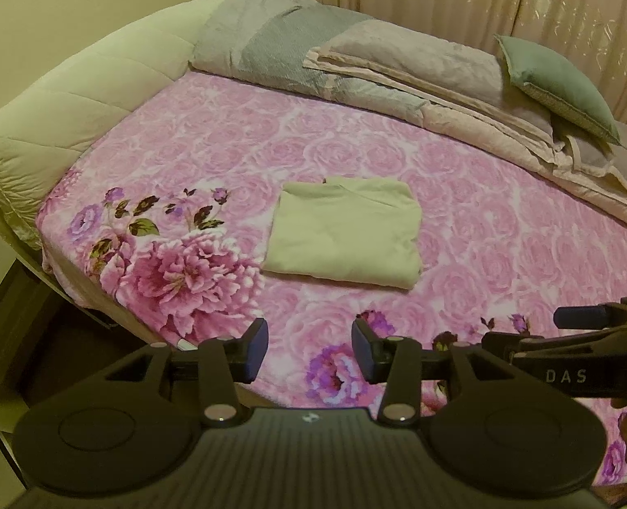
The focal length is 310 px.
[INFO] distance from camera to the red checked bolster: No red checked bolster in view.
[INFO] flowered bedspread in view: Yes.
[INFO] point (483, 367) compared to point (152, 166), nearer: Point (483, 367).
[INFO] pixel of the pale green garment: (345, 231)
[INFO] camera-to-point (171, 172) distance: 64 centimetres.
